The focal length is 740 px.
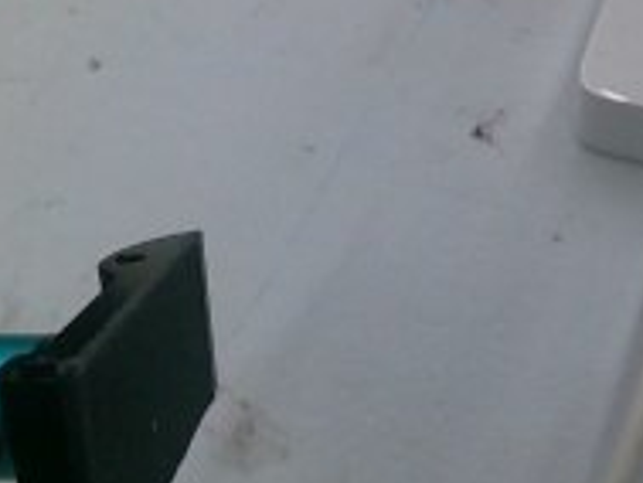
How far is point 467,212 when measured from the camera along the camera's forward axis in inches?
8.78

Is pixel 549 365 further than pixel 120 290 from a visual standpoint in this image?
Yes

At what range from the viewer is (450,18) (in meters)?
0.254

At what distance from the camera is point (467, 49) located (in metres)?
0.247

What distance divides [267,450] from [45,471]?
5.64 inches

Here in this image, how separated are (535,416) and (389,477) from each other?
43 millimetres

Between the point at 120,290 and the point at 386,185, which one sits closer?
the point at 120,290

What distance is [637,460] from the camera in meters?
0.177

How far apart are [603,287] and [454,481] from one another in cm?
6.8

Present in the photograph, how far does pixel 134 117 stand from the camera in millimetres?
280

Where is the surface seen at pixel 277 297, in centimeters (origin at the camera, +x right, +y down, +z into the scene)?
(-1.3, 1.8, 23.2)

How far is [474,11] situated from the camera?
0.827ft

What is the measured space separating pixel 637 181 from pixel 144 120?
0.172 m

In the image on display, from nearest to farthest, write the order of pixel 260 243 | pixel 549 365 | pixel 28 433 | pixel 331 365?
pixel 28 433 → pixel 549 365 → pixel 331 365 → pixel 260 243

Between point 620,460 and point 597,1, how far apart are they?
5.87 inches

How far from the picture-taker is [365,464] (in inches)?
7.98

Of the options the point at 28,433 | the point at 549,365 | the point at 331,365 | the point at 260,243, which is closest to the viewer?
the point at 28,433

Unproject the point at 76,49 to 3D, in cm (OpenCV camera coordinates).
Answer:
(-9.4, -7.5, 30.4)

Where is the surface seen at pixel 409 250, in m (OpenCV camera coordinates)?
(0.027, 0.003, 0.224)

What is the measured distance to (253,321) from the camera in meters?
0.231

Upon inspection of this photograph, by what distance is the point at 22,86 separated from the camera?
30.4cm

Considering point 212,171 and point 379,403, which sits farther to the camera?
point 212,171

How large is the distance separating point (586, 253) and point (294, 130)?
0.107 meters
